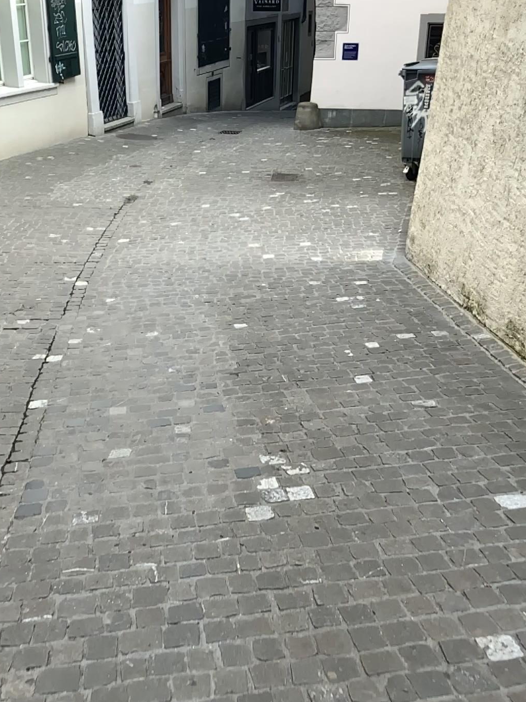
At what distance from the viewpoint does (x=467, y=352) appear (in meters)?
4.57

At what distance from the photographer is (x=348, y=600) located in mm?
2425

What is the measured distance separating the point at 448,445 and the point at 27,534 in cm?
173

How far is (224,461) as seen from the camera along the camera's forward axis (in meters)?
3.37

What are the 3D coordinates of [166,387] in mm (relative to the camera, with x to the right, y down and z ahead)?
(-501, 191, 4238)

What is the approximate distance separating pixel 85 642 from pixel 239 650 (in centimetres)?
44

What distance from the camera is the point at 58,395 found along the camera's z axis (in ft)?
13.7

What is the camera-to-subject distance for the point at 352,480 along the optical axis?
10.4ft

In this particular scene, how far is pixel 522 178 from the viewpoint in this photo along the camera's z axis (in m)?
4.40

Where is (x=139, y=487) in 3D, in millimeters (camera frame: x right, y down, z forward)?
(-484, 537, 3176)

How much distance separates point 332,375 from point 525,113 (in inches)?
66.1

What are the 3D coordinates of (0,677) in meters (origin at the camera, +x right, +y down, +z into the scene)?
(-0.70, 0.87, 2.11)

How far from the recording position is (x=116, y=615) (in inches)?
93.6

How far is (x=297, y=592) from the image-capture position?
2.47 meters

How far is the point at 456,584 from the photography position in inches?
97.8
